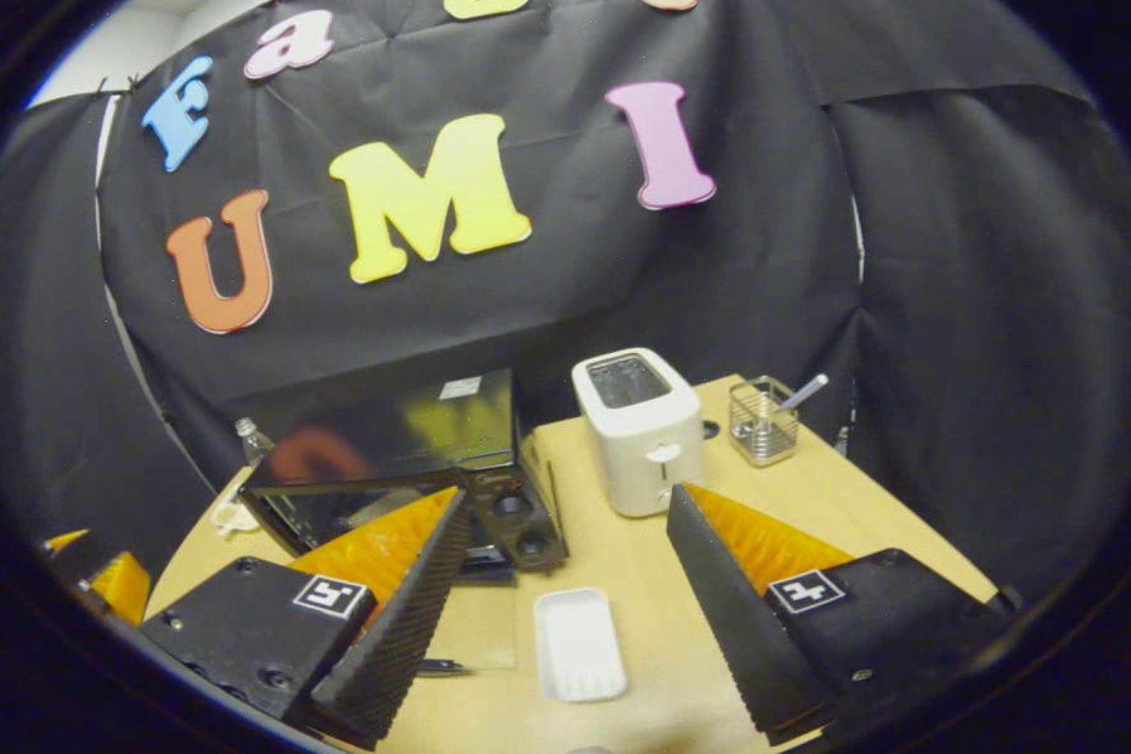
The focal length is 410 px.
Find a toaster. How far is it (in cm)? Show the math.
Pixel: (638, 426)
Endpoints: (595, 445), (701, 413)
Span in the image = √((701 − 595)² + (445 − 413)²) = 111 px
Physical span ≈ 12.0 cm
Depth = focal length × physical span / span in the image = 410 × 12.0 / 111 = 44.3 cm
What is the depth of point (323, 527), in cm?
40.8
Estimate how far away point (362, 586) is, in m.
0.066
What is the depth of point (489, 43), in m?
0.609
